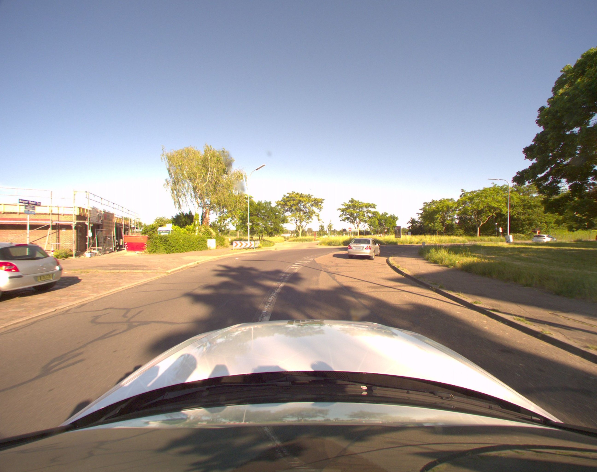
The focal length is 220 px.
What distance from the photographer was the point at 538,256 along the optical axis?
12346 mm

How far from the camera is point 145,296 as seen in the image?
19.3 feet

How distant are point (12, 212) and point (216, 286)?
18138 mm

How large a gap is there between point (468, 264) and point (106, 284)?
13.4 m

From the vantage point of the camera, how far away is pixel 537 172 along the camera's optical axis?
16.7 metres

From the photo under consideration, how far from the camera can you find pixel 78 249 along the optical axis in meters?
16.0

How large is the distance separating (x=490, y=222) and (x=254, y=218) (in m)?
59.6

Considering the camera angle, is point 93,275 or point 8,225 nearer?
point 93,275

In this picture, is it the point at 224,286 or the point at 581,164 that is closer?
the point at 224,286

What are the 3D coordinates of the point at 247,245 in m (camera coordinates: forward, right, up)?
(24.08, -5.91, -1.16)

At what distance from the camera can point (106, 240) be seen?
2150 centimetres

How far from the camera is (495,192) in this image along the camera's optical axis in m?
47.3

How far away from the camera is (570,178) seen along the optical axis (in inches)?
669

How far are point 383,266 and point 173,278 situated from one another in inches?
384

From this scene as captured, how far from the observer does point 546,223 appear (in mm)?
47169

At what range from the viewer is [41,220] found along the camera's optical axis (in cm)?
1452

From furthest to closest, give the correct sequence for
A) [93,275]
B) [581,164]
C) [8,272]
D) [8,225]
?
[581,164] → [8,225] → [93,275] → [8,272]

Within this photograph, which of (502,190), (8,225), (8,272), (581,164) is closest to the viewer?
(8,272)

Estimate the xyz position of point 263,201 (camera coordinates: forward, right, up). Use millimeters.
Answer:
(33410, -5930, 4943)

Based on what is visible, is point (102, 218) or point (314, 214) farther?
point (314, 214)

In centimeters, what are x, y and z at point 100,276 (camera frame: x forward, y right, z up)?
(914, -826, -170)

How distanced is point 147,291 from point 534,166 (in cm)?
2522

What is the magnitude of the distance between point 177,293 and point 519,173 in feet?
81.9
